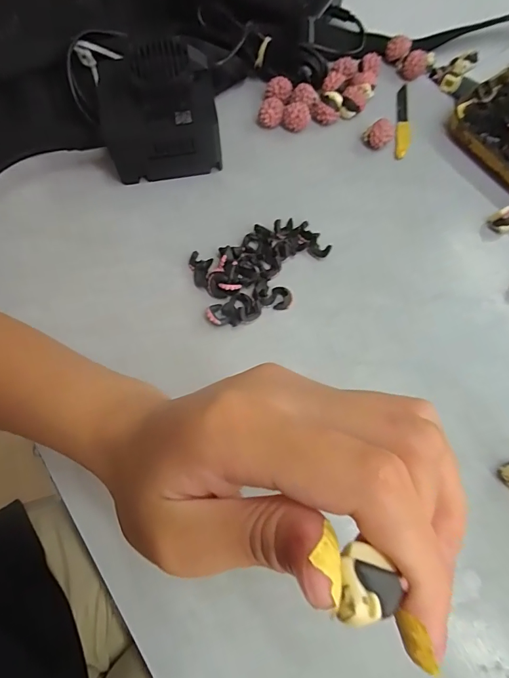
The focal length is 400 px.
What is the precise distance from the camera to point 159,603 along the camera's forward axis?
0.207 m

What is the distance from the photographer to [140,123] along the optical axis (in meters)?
0.264

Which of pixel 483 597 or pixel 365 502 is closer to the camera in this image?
pixel 365 502

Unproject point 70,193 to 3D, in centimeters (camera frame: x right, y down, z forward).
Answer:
(-13.8, -11.0, 30.1)

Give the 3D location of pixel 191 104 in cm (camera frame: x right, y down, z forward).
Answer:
(-4.2, -15.7, 26.8)

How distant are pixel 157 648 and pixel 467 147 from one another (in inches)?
15.06

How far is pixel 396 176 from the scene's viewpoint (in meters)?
0.302

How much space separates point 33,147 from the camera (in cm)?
30.4

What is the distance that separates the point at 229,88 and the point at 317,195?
0.427 feet

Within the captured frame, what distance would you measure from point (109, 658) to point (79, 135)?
0.424m

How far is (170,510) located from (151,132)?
246 mm

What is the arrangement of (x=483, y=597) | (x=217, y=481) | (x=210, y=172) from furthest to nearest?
1. (x=210, y=172)
2. (x=483, y=597)
3. (x=217, y=481)

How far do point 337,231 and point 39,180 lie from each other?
227 mm

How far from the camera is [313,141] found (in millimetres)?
319

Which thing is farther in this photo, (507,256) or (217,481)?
(507,256)

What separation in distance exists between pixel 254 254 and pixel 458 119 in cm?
19.7

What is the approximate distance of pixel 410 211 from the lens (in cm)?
28.8

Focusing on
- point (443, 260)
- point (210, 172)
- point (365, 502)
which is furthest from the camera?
point (210, 172)

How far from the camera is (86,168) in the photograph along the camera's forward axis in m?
0.308

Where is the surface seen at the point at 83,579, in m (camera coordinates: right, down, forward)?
(-0.137, 0.193, 0.322)

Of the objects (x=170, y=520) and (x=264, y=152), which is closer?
(x=170, y=520)

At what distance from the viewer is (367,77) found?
12.56 inches

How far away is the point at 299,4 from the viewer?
0.334m
